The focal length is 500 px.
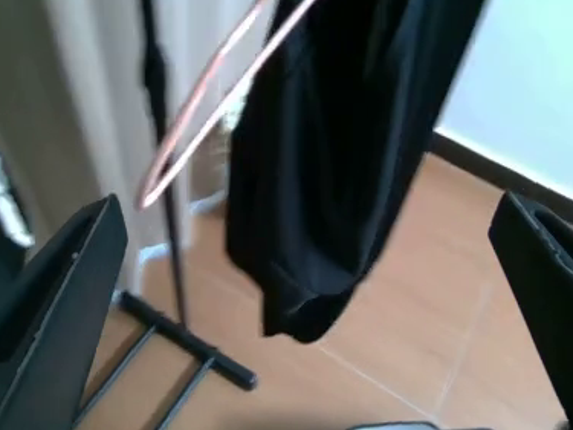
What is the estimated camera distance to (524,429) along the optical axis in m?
1.165

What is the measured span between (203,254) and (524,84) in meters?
1.029

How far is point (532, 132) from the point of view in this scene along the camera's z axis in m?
1.498

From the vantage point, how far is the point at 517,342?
4.291 ft

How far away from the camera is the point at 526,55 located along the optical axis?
1.376 m

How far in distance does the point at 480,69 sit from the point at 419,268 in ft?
2.018

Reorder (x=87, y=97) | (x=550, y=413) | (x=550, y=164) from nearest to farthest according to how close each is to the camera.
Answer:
1. (x=87, y=97)
2. (x=550, y=413)
3. (x=550, y=164)

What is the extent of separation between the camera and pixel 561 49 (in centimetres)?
131.0

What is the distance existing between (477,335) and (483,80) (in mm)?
748

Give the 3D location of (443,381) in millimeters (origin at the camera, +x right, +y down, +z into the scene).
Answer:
(387, 413, 1223)

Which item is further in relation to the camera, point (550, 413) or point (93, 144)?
point (550, 413)

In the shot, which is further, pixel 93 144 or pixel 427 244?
pixel 427 244

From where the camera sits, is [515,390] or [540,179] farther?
[540,179]

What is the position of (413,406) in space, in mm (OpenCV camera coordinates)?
(302, 459, 1181)

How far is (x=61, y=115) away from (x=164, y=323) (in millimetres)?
633

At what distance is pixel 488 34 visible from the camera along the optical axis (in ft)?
4.629

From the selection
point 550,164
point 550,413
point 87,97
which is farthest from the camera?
point 550,164

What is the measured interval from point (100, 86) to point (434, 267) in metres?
1.041

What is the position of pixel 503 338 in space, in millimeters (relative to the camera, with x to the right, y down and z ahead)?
(571, 327, 1311)

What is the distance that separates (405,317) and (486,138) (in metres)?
0.676

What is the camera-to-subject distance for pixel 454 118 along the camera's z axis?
5.419ft

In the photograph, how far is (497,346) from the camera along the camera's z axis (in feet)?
4.245

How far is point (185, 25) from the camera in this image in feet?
2.750
